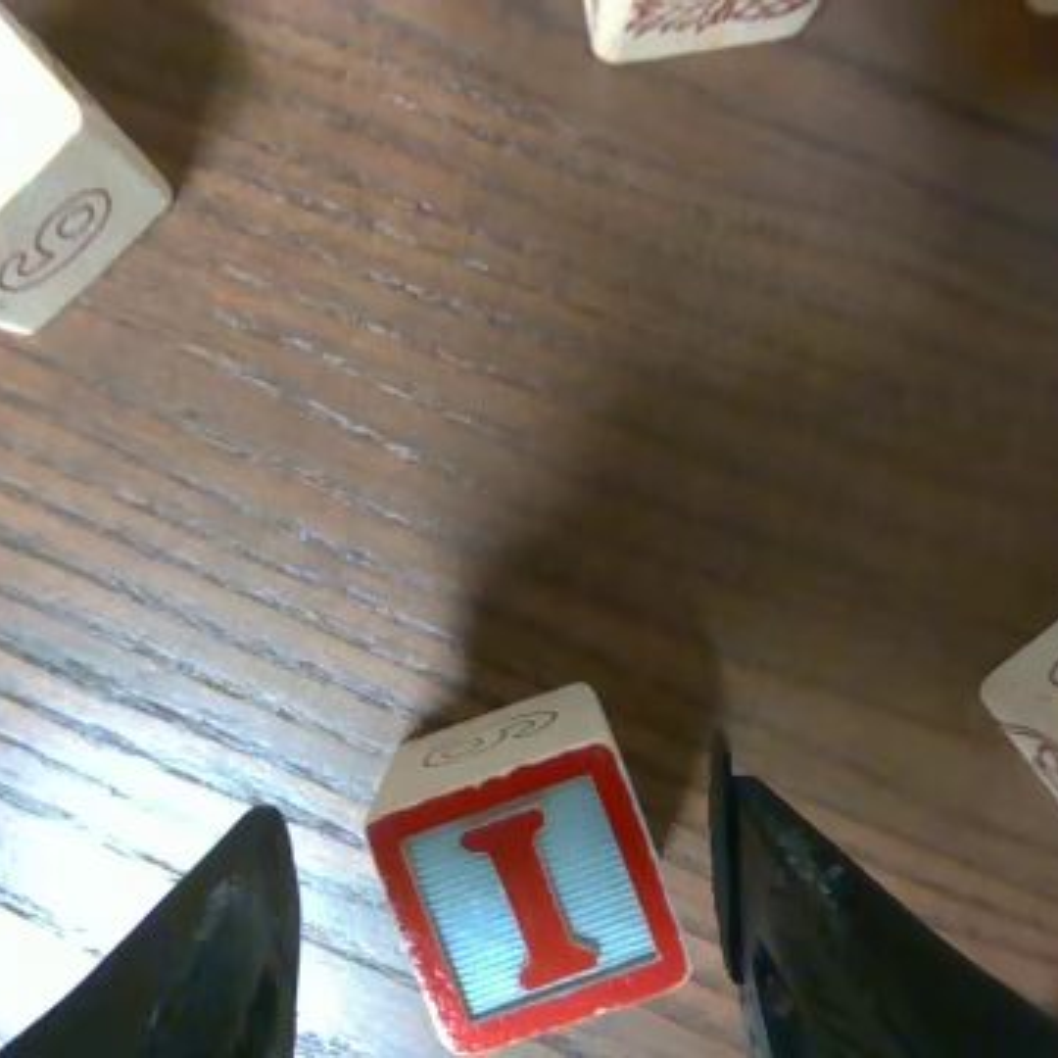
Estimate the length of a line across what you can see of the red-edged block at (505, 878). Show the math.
Real size ~ 2.8 cm
Opposite edges: (398, 916), (645, 830)
Size in pixels = sqrt((645 - 398)**2 + (916 - 830)**2) = 262 px
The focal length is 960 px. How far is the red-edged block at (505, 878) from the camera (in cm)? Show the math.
Depth = focal length * real size / size in pixels = 960 * 2.8 / 262 = 10.3 cm
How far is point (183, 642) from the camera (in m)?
0.136
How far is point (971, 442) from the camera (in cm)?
13.2
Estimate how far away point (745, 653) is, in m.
0.133
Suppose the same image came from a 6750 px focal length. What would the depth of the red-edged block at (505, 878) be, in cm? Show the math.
Depth = focal length * real size / size in pixels = 6750 * 2.8 / 262 = 72.1 cm
